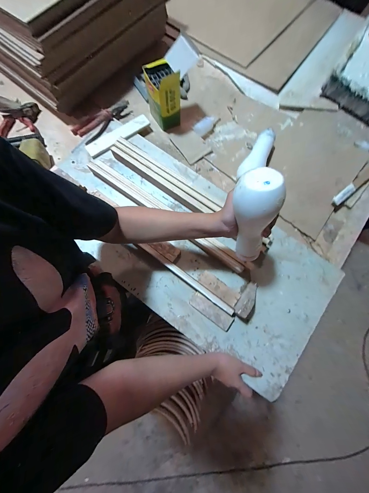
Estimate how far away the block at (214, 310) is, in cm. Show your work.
Opposite edges: (190, 297), (231, 325)
Real span ≈ 11.3 cm
Apparent span = sqrt((231 - 190)^2 + (325 - 297)^2) = 50 px
Focal length ≈ 190 px
Depth = focal length * real span / apparent span = 190 * 11.3 / 50 = 42.9 cm
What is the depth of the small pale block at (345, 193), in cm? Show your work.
Opposite edges: (332, 205), (354, 186)
Real span ≈ 7.7 cm
Apparent span = sqrt((354 - 332)^2 + (205 - 186)^2) = 29 px
Depth = focal length * real span / apparent span = 190 * 7.7 / 29 = 50.4 cm
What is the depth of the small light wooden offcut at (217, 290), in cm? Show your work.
Opposite edges: (199, 274), (237, 301)
Real span ≈ 10.9 cm
Apparent span = sqrt((237 - 199)^2 + (301 - 274)^2) = 47 px
Depth = focal length * real span / apparent span = 190 * 10.9 / 47 = 44.1 cm
